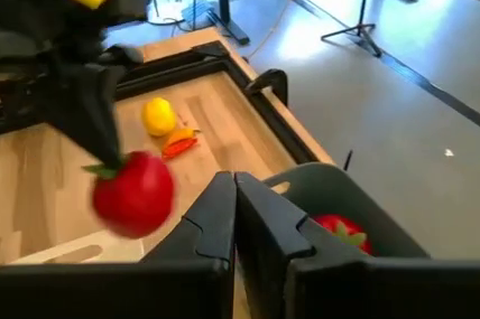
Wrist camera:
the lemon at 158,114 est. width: 4.7 cm
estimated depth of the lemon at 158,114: 54.2 cm
